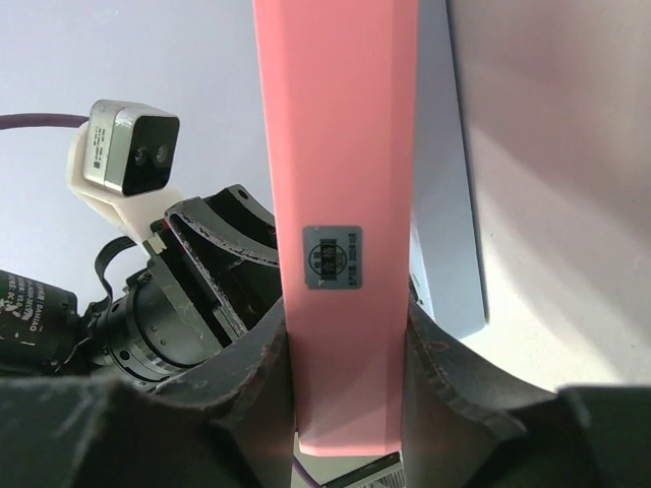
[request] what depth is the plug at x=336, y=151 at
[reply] About 9.2 cm.
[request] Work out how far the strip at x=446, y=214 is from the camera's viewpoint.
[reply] The strip at x=446, y=214 sits about 19.1 cm away.
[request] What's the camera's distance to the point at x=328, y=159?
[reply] Roughly 9.3 cm from the viewpoint.
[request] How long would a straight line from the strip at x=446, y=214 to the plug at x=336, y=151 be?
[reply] I get 11.2 cm.
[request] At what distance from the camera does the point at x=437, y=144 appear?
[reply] 17.9 cm.
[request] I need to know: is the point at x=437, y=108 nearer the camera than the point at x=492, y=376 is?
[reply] No.
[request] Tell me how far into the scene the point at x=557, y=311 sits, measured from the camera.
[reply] About 14.4 cm.
